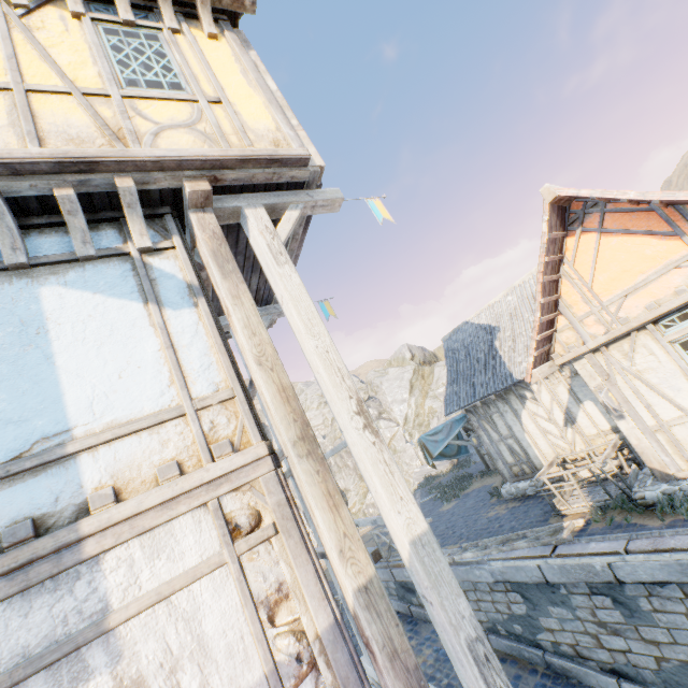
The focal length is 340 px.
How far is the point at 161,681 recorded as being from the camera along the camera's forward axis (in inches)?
86.6

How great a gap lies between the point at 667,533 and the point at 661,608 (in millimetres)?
1198

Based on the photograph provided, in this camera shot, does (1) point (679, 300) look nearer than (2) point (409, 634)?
Yes

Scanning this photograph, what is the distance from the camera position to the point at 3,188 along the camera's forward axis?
295 cm

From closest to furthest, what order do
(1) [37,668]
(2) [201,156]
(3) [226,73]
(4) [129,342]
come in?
1. (1) [37,668]
2. (4) [129,342]
3. (2) [201,156]
4. (3) [226,73]

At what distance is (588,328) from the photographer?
24.0 feet

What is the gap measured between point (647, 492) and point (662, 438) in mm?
1221

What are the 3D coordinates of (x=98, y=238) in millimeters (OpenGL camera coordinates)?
(-2477, 1068, -3469)

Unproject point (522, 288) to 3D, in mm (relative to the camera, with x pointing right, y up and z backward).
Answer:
(6451, 1995, -12398)

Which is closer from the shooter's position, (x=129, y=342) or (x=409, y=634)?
(x=129, y=342)

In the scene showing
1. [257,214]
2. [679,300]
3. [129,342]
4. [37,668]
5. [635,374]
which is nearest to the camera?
[37,668]

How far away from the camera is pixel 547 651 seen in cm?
756

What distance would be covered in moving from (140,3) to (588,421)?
512 inches

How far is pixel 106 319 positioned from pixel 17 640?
227 centimetres

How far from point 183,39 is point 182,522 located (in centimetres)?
577

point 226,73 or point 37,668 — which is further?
point 226,73

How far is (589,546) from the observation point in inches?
262

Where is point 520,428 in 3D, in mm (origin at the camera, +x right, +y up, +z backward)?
(5940, -2835, -11555)

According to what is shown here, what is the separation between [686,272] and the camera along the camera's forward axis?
6.04 m

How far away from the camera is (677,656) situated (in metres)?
5.73

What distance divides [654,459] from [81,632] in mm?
9394

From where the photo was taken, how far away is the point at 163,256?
3615mm

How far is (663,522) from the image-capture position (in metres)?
6.45
